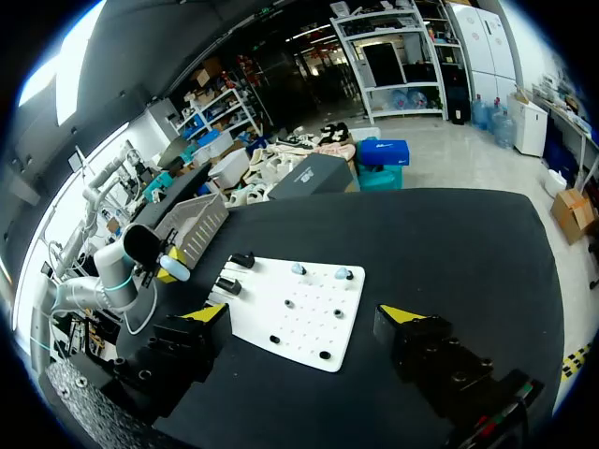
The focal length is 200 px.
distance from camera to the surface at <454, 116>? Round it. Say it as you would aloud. one hundred seventy-three centimetres
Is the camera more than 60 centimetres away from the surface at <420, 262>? no
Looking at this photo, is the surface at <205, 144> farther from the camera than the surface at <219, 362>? yes
